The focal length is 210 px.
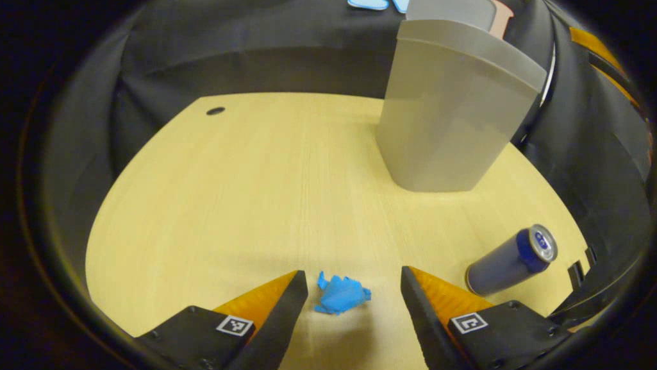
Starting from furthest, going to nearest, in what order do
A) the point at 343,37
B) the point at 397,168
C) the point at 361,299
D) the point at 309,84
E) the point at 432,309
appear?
the point at 309,84 → the point at 343,37 → the point at 397,168 → the point at 361,299 → the point at 432,309

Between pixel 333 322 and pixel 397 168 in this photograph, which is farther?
pixel 397 168

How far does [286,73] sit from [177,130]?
39.8 centimetres

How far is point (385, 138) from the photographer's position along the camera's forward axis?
1.151 feet

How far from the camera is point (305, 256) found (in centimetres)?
21.8

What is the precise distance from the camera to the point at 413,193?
0.31 m

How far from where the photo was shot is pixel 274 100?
1.866 feet

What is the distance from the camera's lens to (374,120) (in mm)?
501

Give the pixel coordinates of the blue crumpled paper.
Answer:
(340,295)

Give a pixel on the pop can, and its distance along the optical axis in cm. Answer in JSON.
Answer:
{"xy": [511, 260], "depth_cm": 13.4}

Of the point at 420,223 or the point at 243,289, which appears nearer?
the point at 243,289

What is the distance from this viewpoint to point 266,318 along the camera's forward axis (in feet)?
0.28

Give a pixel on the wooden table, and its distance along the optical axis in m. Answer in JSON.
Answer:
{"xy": [230, 204], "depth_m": 0.262}

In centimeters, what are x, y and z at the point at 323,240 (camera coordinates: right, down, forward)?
(-0.7, 7.5, 23.5)

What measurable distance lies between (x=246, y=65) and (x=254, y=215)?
1.980 feet

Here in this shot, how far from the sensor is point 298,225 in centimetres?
24.9

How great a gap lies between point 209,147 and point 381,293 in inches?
16.00

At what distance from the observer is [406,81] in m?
0.24

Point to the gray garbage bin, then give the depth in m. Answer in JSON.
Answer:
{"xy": [454, 121], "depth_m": 0.208}

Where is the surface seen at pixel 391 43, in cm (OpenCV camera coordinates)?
(18.7, -52.3, 49.1)

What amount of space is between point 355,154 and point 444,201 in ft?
0.61
